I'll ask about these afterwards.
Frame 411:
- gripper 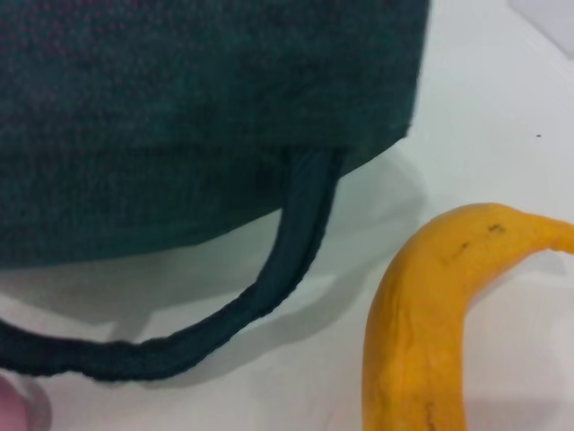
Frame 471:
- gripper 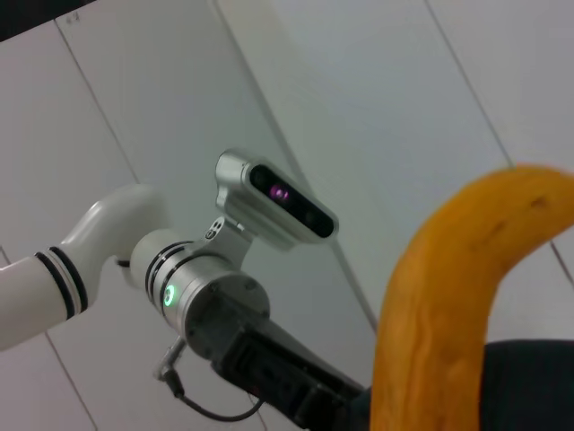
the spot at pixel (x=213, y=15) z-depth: 143.2 centimetres
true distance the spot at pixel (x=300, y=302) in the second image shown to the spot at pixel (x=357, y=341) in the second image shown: 18.0 centimetres
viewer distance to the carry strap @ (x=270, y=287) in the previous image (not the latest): 18.2 centimetres
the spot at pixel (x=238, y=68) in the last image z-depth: 142.8 centimetres
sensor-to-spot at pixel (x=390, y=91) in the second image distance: 74.3 centimetres
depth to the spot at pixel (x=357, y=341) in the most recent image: 142.1 centimetres
